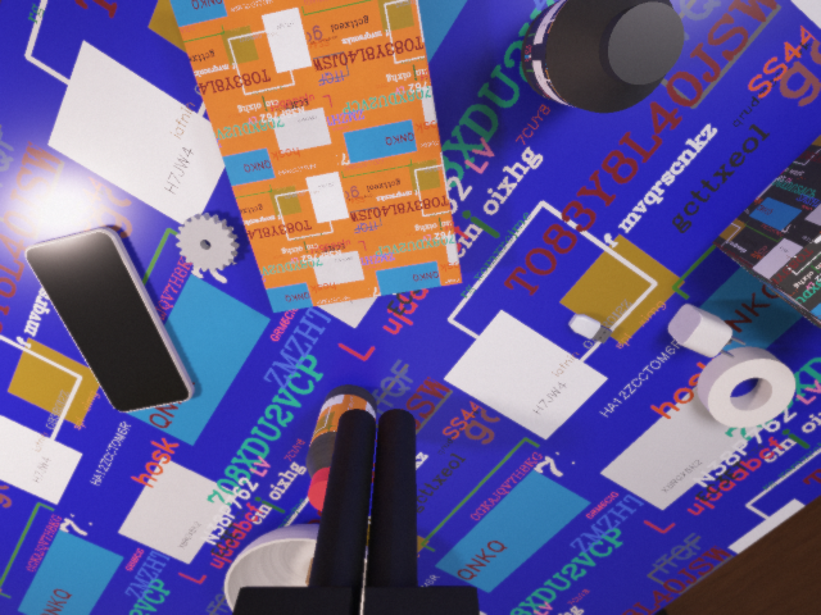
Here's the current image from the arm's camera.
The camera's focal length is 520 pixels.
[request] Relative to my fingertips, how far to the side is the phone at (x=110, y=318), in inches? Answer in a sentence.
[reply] The horizontal offset in the image from the tool tip to the phone at (x=110, y=318) is 9.1 in left.
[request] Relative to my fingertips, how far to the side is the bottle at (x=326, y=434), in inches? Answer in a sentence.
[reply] The horizontal offset in the image from the tool tip to the bottle at (x=326, y=434) is 2.1 in left.
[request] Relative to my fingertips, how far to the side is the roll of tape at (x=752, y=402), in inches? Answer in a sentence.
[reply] The horizontal offset in the image from the tool tip to the roll of tape at (x=752, y=402) is 11.4 in right.
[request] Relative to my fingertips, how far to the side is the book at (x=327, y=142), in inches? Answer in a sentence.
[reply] The horizontal offset in the image from the tool tip to the book at (x=327, y=142) is 1.7 in left.
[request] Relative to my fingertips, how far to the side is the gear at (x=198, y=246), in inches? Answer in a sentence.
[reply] The horizontal offset in the image from the tool tip to the gear at (x=198, y=246) is 5.8 in left.
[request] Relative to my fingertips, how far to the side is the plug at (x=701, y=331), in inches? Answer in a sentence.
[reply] The horizontal offset in the image from the tool tip to the plug at (x=701, y=331) is 8.7 in right.
